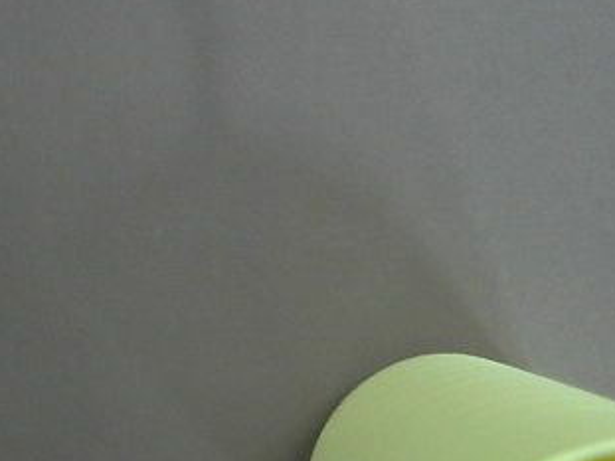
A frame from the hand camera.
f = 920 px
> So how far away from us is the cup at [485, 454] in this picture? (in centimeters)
12.8 centimeters.
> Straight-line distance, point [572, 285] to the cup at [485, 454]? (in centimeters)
8.4 centimeters.
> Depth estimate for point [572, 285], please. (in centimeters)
20.3 centimeters.
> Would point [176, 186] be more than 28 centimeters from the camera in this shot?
No.
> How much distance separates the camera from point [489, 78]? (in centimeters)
19.4 centimeters.
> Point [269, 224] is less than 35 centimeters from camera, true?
Yes.
